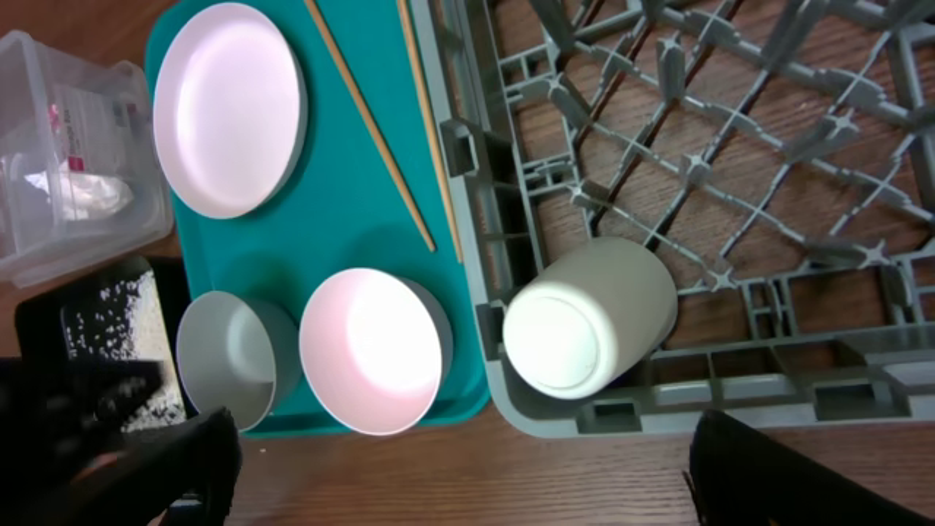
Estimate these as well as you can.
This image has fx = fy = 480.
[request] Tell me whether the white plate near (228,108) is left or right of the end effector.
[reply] left
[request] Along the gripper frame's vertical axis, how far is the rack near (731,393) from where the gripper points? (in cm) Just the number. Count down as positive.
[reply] +7.4
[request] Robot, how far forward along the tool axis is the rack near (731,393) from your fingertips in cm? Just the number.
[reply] 10.0
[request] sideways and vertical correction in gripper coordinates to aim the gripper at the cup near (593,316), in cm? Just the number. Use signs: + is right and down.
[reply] [+5.5, +3.4]
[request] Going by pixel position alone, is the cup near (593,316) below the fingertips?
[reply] no
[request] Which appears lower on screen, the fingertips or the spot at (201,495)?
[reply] the spot at (201,495)
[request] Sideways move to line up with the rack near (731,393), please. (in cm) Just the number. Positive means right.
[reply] +12.2
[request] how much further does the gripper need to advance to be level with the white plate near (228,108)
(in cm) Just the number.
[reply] 37.9
